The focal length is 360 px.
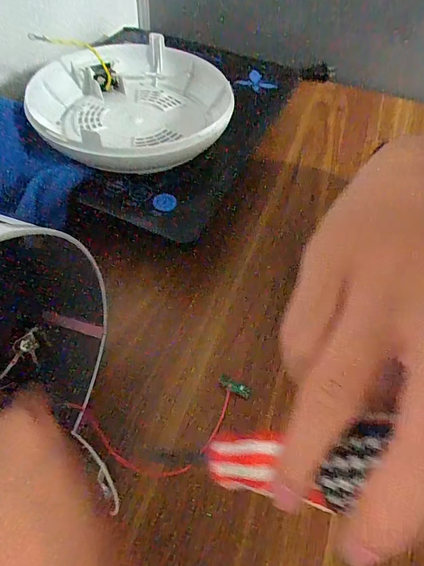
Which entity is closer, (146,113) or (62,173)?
(62,173)

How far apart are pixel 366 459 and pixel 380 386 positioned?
2.7cm

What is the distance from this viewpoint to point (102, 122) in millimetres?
385

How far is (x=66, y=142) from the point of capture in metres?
0.316

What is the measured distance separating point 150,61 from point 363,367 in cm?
45.3

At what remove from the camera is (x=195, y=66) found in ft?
1.391

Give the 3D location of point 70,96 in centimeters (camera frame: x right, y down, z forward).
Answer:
(-16.8, -22.2, 42.6)

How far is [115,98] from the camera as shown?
0.424 meters

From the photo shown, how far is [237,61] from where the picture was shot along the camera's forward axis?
0.545 meters

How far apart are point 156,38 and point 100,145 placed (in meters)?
0.216

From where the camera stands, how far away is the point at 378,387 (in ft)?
0.390

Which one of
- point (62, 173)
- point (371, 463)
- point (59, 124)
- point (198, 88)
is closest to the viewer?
point (371, 463)

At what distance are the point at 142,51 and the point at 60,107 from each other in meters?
0.123

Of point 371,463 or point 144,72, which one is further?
point 144,72

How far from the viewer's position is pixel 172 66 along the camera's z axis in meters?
0.434

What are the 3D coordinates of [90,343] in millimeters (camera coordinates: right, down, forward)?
(-97, 49, 288)

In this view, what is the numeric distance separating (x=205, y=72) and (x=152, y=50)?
0.243ft

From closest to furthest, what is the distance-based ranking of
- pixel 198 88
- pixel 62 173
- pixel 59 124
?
1. pixel 62 173
2. pixel 59 124
3. pixel 198 88

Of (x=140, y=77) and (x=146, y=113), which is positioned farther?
(x=140, y=77)

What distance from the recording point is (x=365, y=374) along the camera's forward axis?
0.121 metres

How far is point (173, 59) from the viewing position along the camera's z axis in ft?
1.417

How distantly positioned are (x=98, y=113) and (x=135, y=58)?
10.0 centimetres

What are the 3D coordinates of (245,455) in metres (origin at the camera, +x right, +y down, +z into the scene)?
(0.016, 0.079, 0.165)
